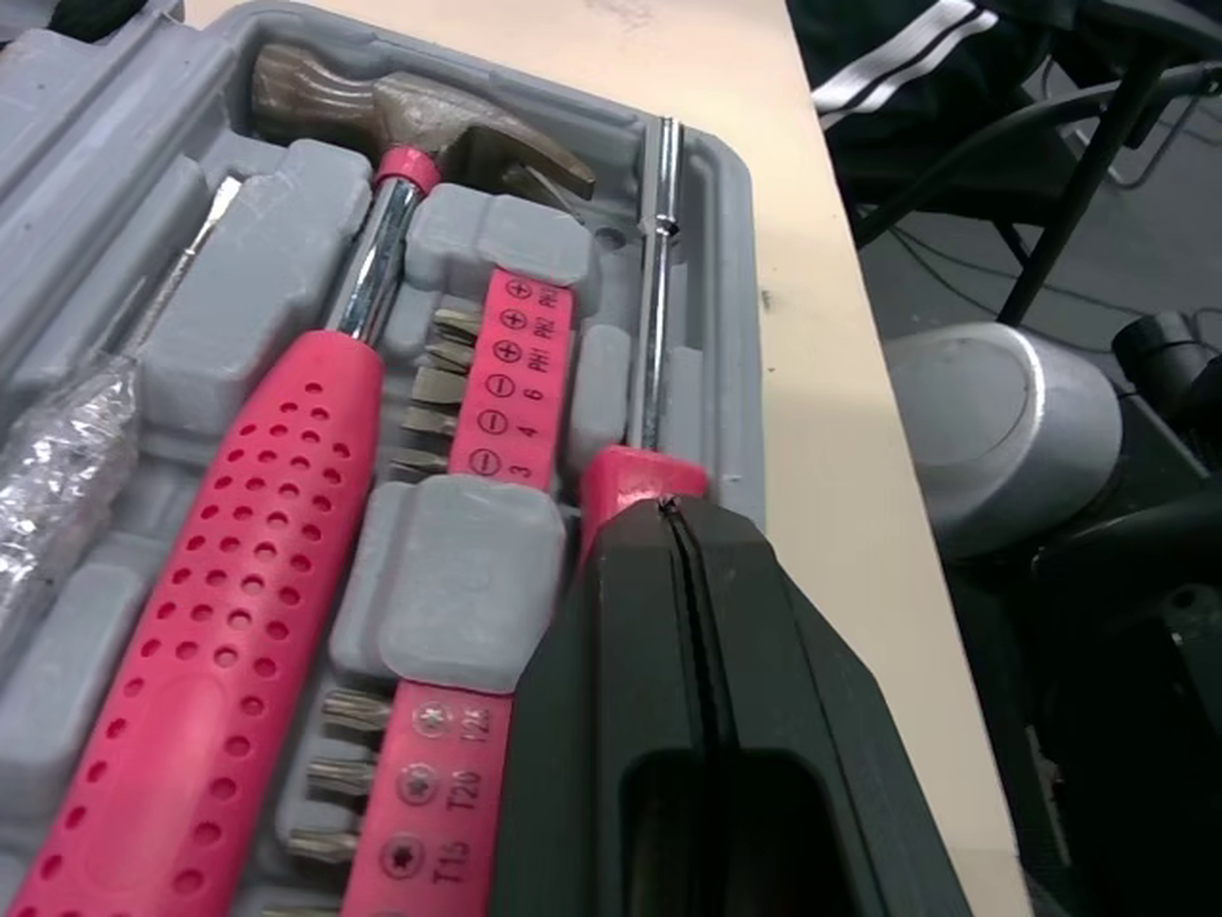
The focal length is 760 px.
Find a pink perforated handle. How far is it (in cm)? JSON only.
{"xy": [155, 822], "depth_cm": 8.0}
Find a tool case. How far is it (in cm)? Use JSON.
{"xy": [125, 128], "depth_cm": 13.4}
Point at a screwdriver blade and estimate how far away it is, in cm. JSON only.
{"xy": [434, 386], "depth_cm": 12.9}
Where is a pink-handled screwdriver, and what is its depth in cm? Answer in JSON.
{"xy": [625, 476], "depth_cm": 11.4}
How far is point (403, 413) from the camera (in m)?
0.128
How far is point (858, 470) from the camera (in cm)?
16.4
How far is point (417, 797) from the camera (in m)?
0.090
